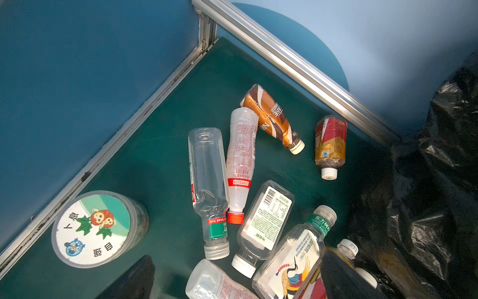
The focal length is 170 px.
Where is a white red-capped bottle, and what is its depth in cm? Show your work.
Position in the image: (240, 160)
Edge pixels: (235, 223), (245, 107)
Size in the image = √((245 - 235)² + (223 - 107)²) = 116 px
Physical size ≈ 19.9 cm
Distance = focal length · physical size / size in the image = 170 · 19.9 / 116 = 29.2 cm
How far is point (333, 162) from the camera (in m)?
0.353
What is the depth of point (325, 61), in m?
0.359
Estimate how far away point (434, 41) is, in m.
0.258
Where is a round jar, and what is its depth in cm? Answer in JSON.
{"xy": [98, 227], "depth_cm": 19.9}
